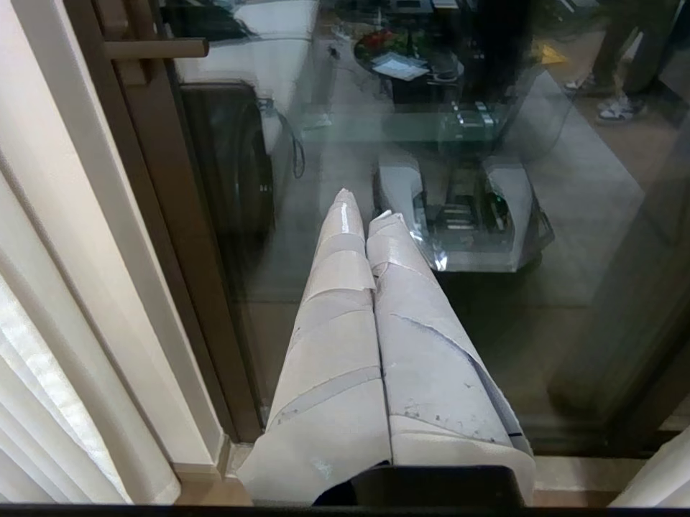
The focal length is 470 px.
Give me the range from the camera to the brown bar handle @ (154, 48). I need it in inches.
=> The depth is 18.4 in.
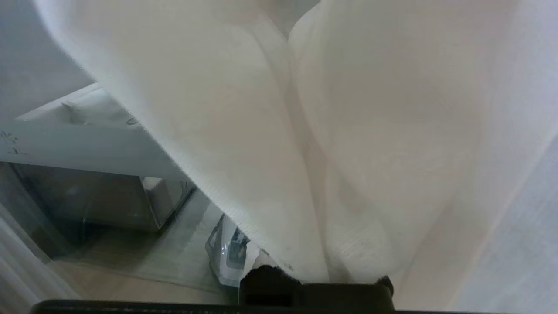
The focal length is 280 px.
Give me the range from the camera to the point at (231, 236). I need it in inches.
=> The depth is 57.8 in.
